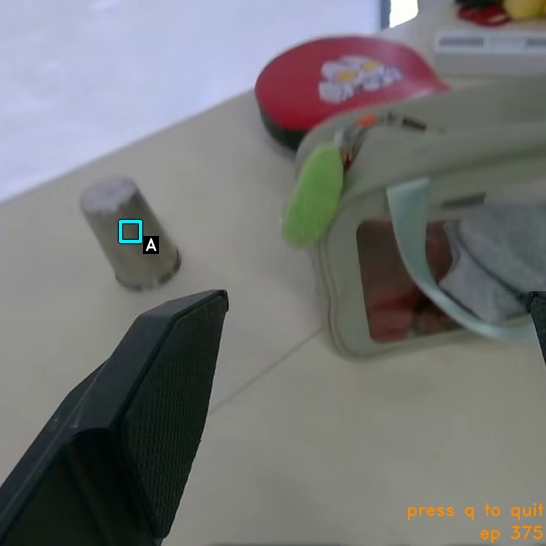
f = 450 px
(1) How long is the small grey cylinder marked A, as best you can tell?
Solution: Approx. 10.0 cm.
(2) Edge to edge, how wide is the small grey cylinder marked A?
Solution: Approx. 5.1 cm.
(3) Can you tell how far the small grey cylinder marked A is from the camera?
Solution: Approx. 36.7 cm.
